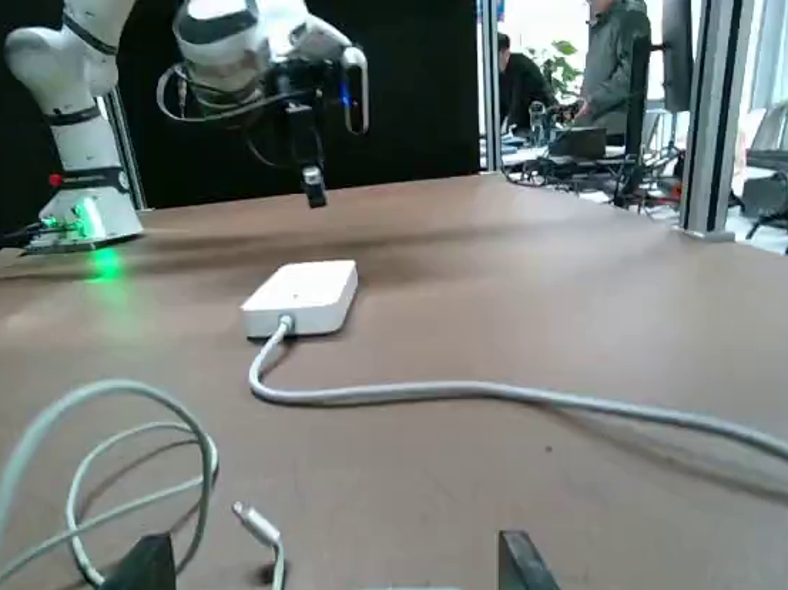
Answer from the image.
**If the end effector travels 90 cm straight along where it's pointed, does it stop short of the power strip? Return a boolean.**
false

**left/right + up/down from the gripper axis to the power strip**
left: 4.5 cm, up: 6.1 cm

